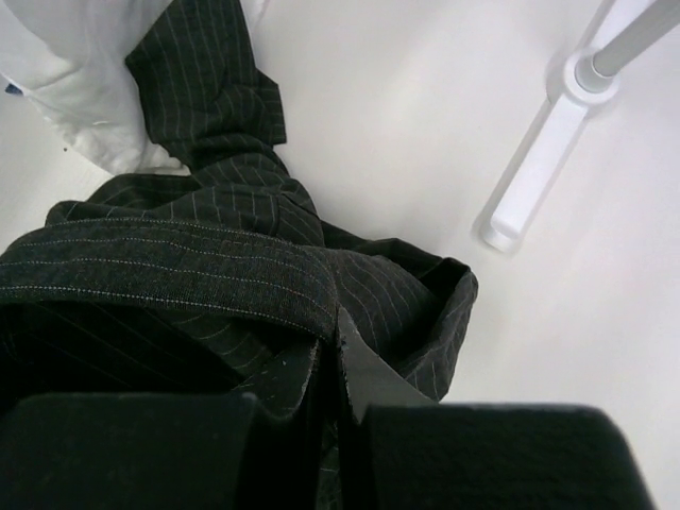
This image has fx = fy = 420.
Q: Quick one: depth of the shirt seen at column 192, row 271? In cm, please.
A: 11.0
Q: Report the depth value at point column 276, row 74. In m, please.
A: 0.391
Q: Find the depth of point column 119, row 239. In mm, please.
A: 115
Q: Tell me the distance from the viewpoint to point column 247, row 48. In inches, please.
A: 14.0
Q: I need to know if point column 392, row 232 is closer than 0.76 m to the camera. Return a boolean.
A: true
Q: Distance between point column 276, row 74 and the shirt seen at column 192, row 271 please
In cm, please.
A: 33.3
